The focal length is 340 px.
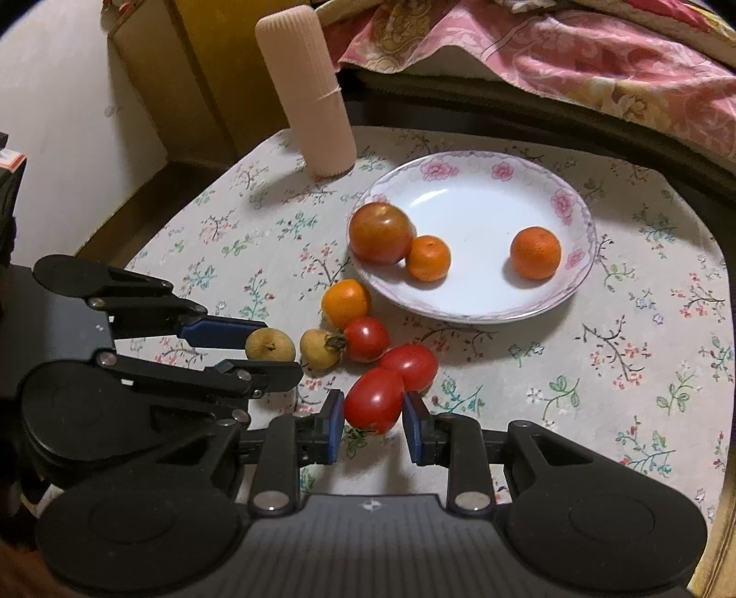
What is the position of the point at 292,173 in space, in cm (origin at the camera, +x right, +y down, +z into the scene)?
(-9.1, -16.9, 36.6)

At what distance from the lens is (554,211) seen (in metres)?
0.234

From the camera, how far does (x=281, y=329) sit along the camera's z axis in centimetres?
24.7

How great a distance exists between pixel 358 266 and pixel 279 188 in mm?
196

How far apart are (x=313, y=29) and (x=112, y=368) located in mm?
293

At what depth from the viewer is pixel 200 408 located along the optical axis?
0.357 feet

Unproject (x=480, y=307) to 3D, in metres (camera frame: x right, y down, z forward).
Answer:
(0.070, -0.008, 0.214)

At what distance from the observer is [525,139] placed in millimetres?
268

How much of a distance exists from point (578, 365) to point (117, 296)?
0.261 metres

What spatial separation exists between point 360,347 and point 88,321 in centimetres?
14.7

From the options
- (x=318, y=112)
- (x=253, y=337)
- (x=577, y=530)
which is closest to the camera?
(x=577, y=530)

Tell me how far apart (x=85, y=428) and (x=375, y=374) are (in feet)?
0.369

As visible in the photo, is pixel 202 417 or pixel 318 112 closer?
pixel 202 417

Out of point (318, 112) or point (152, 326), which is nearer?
point (152, 326)

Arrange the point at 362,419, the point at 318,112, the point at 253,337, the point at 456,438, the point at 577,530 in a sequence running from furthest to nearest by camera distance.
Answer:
1. the point at 318,112
2. the point at 253,337
3. the point at 362,419
4. the point at 456,438
5. the point at 577,530

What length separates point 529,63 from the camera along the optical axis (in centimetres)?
20.4

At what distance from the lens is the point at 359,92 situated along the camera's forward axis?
348 millimetres

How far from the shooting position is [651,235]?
21.8 cm

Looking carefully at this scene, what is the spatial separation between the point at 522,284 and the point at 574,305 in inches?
1.60

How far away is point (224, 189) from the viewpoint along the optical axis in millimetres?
377

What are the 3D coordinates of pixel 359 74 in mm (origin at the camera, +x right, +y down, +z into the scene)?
(-16, -298, 340)

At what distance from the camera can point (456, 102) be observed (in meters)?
0.293

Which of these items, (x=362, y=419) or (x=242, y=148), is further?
(x=242, y=148)
